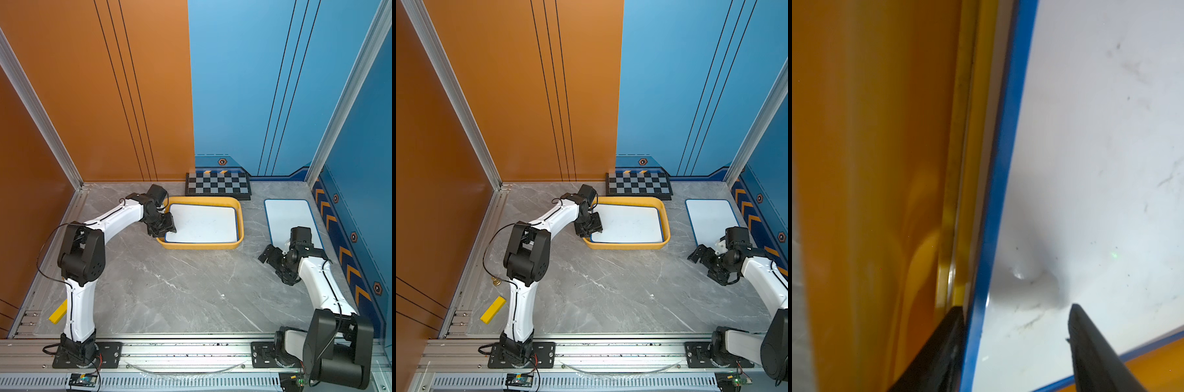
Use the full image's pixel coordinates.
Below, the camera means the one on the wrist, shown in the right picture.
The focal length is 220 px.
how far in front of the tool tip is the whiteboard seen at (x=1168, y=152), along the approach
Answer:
1.1 inches more.
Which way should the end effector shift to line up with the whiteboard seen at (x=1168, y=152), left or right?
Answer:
That's right.
